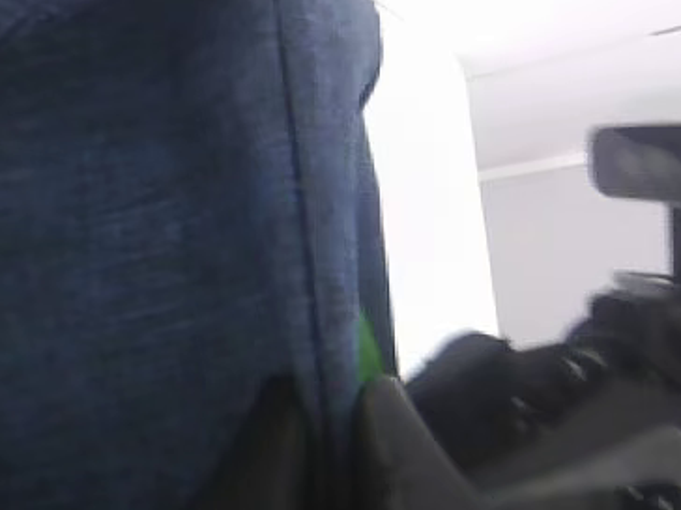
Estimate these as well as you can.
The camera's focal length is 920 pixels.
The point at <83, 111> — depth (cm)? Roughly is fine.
12 cm
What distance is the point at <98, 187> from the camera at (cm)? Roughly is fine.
12 cm
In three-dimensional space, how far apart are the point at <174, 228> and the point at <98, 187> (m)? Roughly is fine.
0.01 m
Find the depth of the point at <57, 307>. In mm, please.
115 mm
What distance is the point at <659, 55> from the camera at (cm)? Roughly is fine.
81 cm
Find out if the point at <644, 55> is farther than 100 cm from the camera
no
